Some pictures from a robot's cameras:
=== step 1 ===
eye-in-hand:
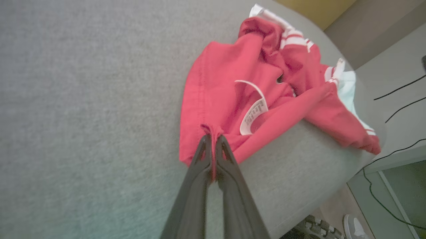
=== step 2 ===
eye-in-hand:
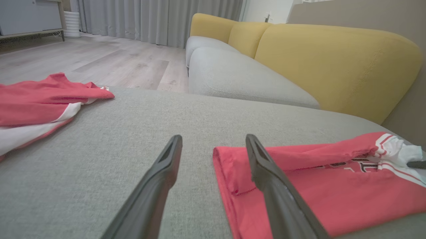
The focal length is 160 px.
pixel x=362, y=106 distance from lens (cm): 67.7
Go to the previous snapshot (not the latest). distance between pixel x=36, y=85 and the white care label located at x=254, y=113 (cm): 15.7
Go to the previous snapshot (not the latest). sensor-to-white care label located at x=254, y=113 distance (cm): 14.0
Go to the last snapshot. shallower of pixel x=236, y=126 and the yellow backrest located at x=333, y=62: pixel x=236, y=126
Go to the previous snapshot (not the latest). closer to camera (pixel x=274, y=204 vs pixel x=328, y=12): pixel x=274, y=204
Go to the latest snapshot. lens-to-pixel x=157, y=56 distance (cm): 234.7
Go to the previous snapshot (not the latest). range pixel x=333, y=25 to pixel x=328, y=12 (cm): 12.3
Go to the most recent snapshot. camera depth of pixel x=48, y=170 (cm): 16.5
